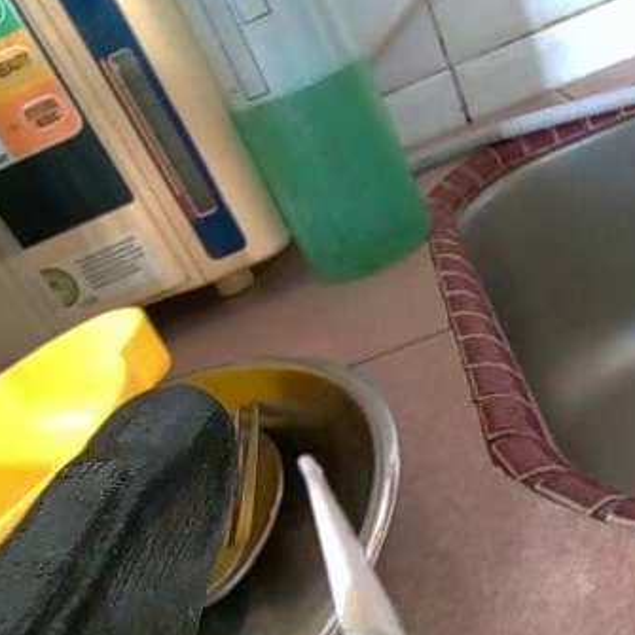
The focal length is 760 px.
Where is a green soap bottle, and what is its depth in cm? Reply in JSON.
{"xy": [260, 8], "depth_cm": 28.1}
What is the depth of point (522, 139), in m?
0.42
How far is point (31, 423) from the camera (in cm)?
21.5
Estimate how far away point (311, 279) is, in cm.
35.2
